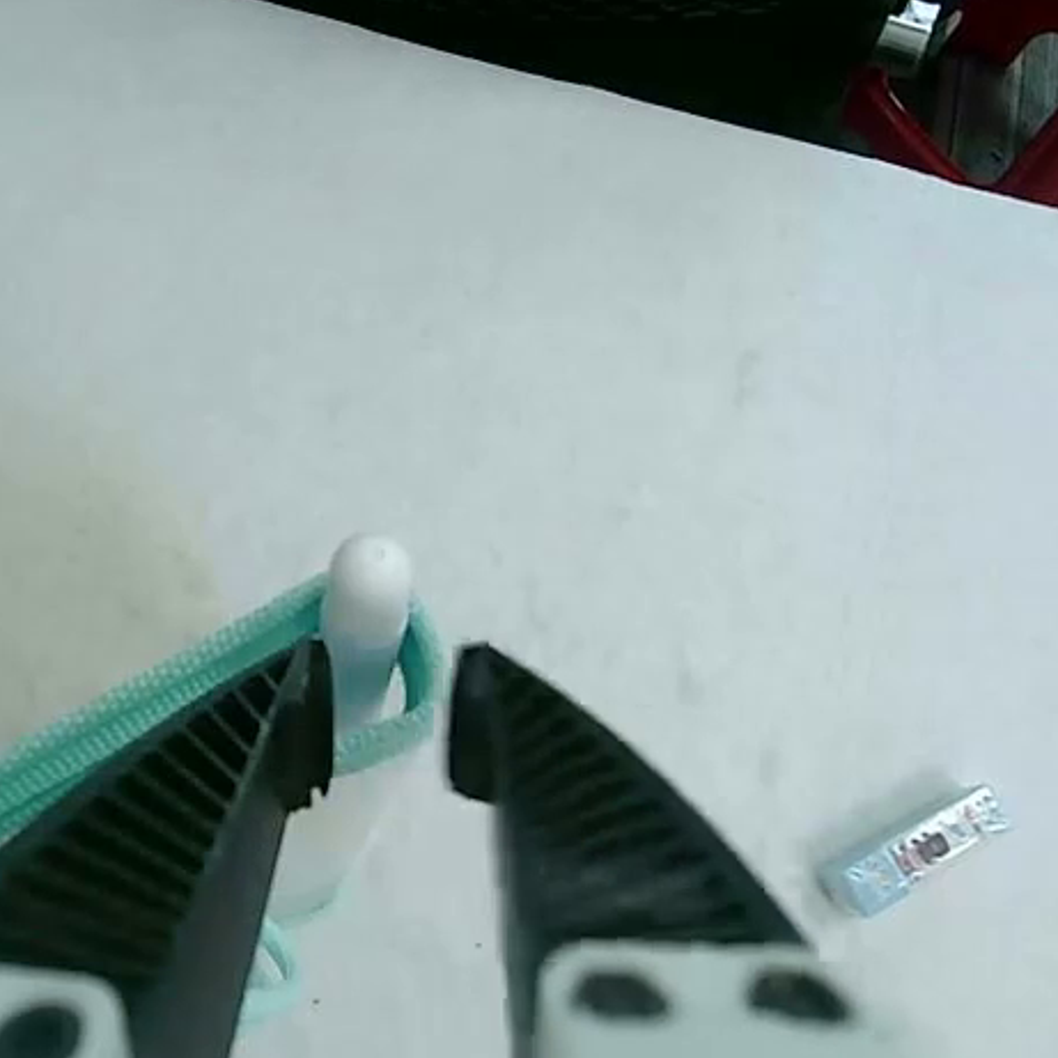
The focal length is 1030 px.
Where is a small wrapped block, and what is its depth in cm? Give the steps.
Location: (923, 848)
Endpoints: (831, 898), (999, 808)
Size in pixels = √((999 − 831)² + (898 − 808)²) = 191 px
Actual size ≈ 6.7 cm
Distance = focal length × actual size ÷ size in pixels = 1030 × 6.7 ÷ 191 = 36.1 cm
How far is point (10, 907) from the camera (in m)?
0.09
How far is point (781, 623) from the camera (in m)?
0.37
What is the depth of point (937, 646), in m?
0.37
